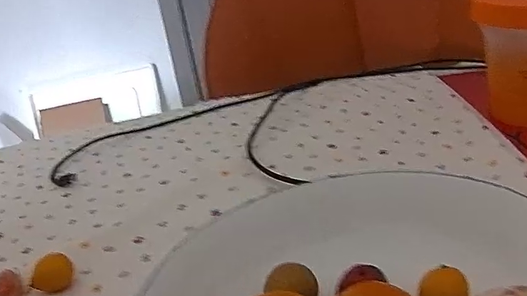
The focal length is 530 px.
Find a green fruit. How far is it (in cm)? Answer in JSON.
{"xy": [291, 279], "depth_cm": 23.9}
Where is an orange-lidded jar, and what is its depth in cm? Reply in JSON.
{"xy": [525, 57], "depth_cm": 35.6}
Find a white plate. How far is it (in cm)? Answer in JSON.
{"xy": [384, 214], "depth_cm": 27.6}
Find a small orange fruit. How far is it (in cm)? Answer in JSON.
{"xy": [443, 292], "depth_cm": 21.0}
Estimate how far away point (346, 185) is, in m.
0.29
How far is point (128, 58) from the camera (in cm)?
179.6
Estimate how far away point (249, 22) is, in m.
0.73
